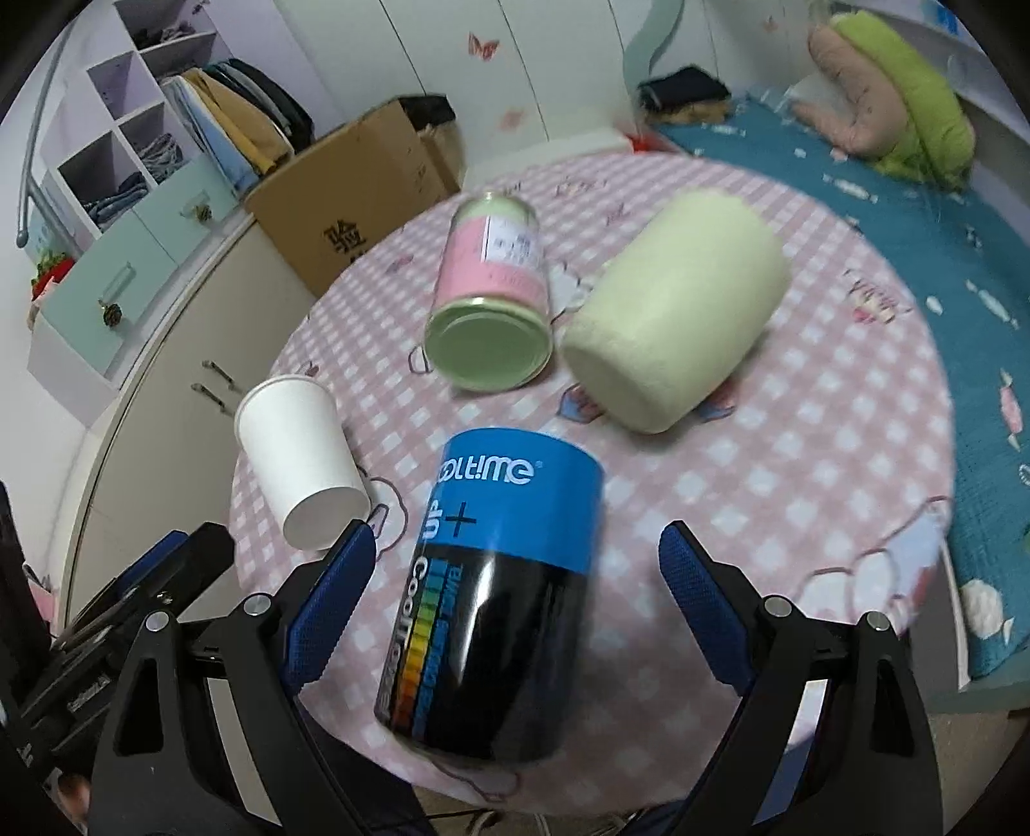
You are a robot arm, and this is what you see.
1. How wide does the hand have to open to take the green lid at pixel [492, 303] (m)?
0.064 m or so.
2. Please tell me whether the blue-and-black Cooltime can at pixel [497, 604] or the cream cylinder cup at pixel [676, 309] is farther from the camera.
Looks like the cream cylinder cup.
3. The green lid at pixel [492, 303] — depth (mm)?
It's about 180 mm away.
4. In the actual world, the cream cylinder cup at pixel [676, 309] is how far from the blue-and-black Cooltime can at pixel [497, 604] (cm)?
Around 11.7 cm, point to point.
